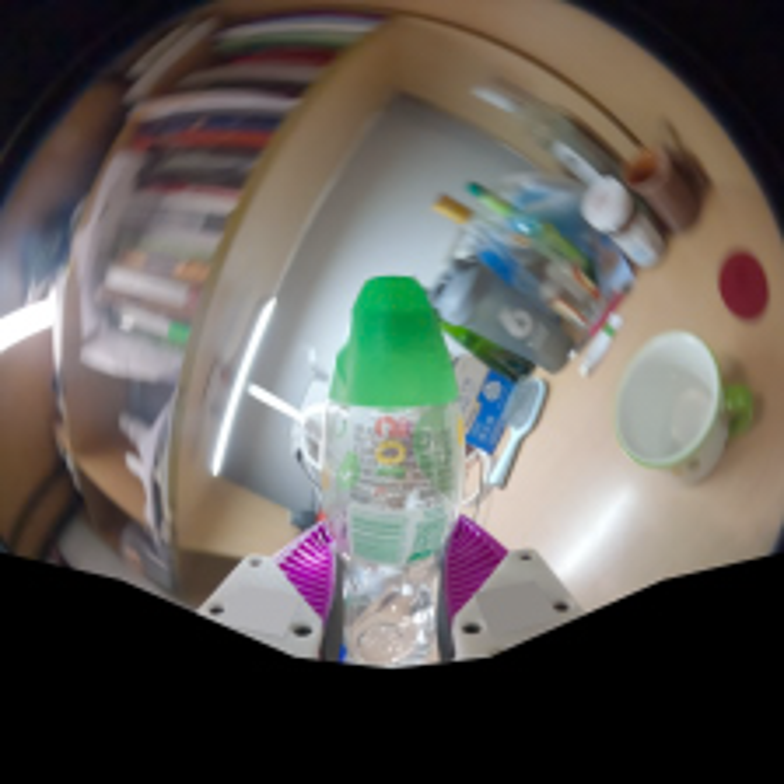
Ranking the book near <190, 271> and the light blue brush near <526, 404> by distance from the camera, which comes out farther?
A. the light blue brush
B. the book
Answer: A
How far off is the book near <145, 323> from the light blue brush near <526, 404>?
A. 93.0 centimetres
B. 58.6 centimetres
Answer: B
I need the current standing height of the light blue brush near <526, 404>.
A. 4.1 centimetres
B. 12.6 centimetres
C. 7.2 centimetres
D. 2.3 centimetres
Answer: D
